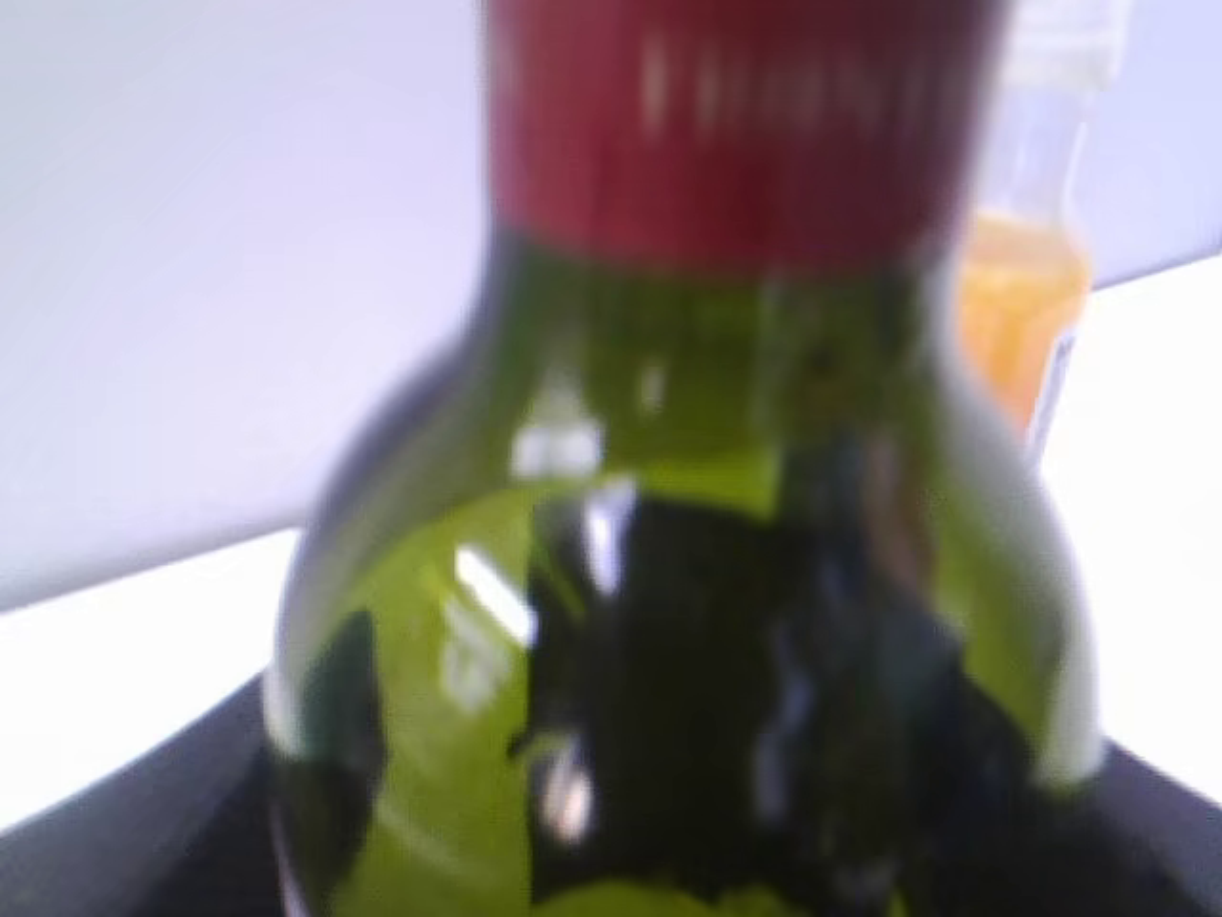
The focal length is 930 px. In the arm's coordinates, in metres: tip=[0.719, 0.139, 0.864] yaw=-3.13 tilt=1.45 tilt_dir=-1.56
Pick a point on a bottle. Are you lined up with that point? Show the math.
Bottle: at (1024, 285)
Spot straight below the gripper: below the picture
Gap right in the picture ≈ 0.082 m
Gap up in the picture ≈ 0.101 m
Picture right, in the arm's axes = (cos(yaw), sin(yaw)) = (cos(-3.13), sin(-3.13)) = (-1.000, -0.012)
Picture up, in the arm's axes = (-sin(yaw), cos(yaw)) = (0.012, -1.000)
Move = gap right · picture right + gap up · picture up = 0.082 · (-1.000, -0.012) + 0.101 · (0.012, -1.000) = (-0.081, -0.102) m
New position = tip + move = (0.719, 0.139) + (-0.081, -0.102) = (0.638, 0.037) m
Distance to move = √((-0.081)² + (-0.102)²) = 0.130 m
Lined up (within 0.02 m)? 0.130 ≥ 0.02, so no
